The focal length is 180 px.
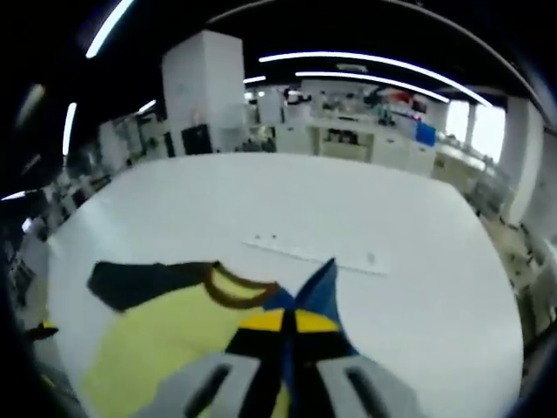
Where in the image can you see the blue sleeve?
(318, 286)

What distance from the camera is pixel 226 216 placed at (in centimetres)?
46.2

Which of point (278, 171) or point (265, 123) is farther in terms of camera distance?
point (265, 123)

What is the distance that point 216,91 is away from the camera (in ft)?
6.651

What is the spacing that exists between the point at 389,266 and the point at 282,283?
204mm

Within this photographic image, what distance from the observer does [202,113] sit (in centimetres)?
209.4

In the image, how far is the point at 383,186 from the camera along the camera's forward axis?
565 millimetres

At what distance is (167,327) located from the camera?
21.5 cm

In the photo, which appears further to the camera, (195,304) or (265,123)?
(265,123)

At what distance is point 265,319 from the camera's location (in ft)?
0.306

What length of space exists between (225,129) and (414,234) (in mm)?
2865

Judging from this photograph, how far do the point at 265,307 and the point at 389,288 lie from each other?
0.211m

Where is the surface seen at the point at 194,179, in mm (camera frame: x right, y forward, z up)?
(-385, 693, 198)

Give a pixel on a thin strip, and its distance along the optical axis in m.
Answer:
(313, 254), 0.342 m

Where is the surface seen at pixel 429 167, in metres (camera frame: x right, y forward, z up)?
(1.730, 1.598, 0.702)

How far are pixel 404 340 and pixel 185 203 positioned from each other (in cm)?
66.2

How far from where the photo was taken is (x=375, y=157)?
1.850 m

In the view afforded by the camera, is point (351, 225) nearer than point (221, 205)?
Yes

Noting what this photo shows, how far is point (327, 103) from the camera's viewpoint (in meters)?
4.870
